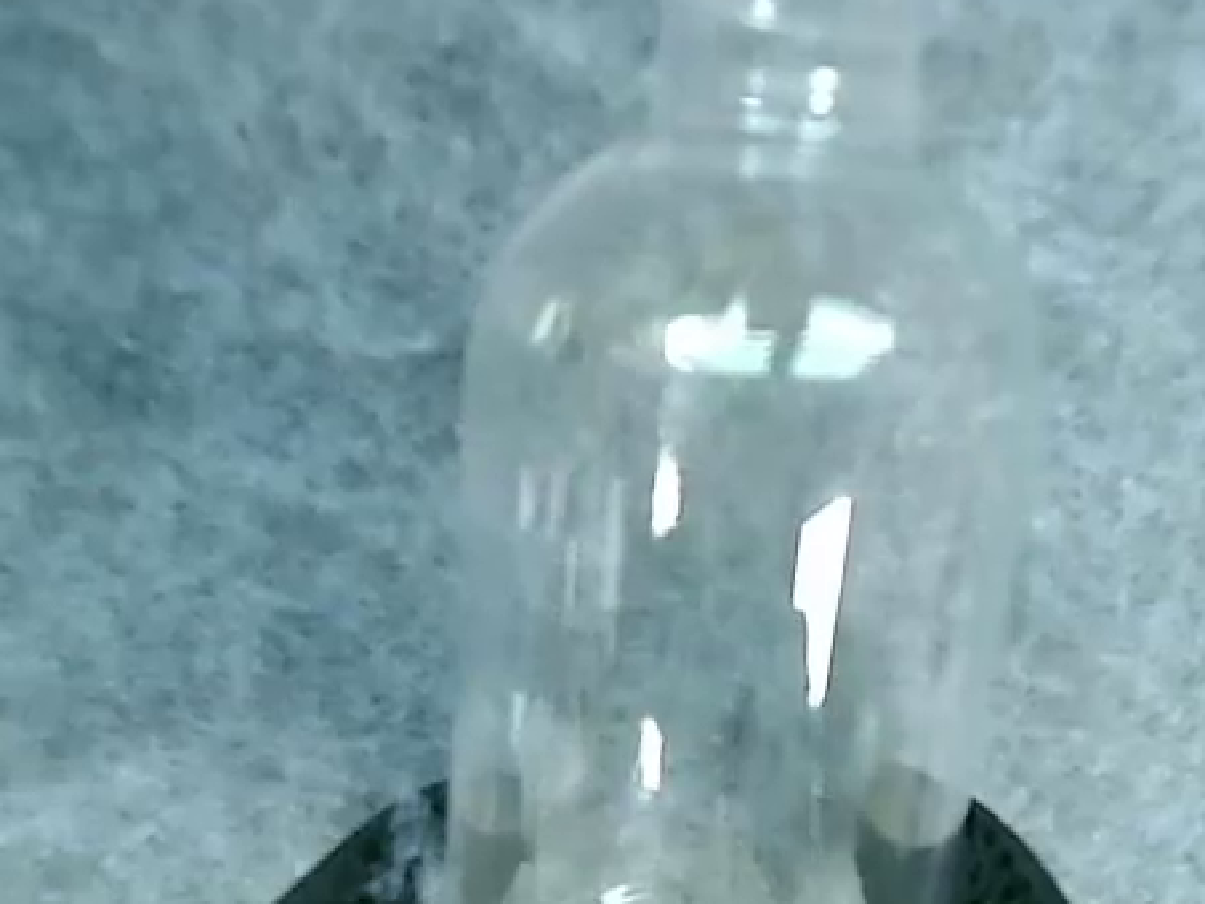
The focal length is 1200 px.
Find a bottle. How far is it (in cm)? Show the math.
Location: (748, 405)
Opposite edges: (467, 567), (1006, 595)
Apparent size = √((1006 - 467)² + (595 - 567)²) = 540 px
Actual size ≈ 5.0 cm
Depth = focal length · actual size / apparent size = 1200 · 5.0 / 540 = 11.1 cm
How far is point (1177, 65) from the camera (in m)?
0.098
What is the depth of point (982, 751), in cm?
11.7
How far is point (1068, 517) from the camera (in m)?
0.112
